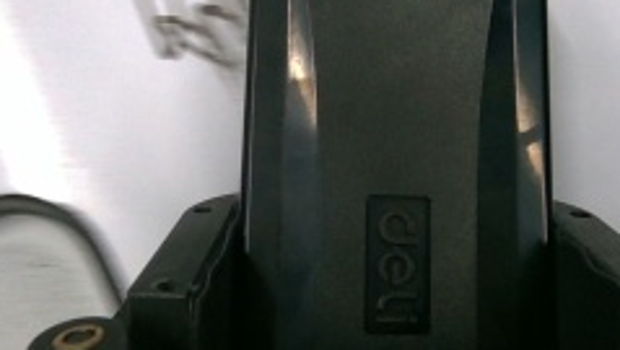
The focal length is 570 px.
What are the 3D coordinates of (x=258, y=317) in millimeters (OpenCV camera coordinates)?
(-7, 19, 76)

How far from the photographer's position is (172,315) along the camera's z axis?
61 mm

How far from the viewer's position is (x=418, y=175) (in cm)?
7.8

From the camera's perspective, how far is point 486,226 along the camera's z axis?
0.077 m

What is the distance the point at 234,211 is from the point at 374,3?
37 millimetres

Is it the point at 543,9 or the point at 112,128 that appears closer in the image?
the point at 543,9

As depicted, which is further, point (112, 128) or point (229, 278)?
point (112, 128)

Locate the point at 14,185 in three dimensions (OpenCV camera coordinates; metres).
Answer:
(-0.059, 0.002, 0.114)

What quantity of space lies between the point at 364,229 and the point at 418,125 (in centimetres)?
1.7

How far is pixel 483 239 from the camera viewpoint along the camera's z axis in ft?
0.251

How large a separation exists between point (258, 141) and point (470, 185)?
0.100 feet

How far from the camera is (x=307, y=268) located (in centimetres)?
7.7

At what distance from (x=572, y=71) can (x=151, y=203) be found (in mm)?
93

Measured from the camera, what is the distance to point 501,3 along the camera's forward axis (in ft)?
0.268

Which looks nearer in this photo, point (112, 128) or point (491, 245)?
point (491, 245)

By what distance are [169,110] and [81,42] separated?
0.077 ft

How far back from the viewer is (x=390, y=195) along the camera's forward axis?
78 mm

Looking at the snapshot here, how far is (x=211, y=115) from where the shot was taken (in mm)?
117

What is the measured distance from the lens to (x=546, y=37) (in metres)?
0.082

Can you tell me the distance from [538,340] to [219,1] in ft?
0.297

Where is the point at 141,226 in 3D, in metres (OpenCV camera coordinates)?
(-0.034, 0.010, 0.114)
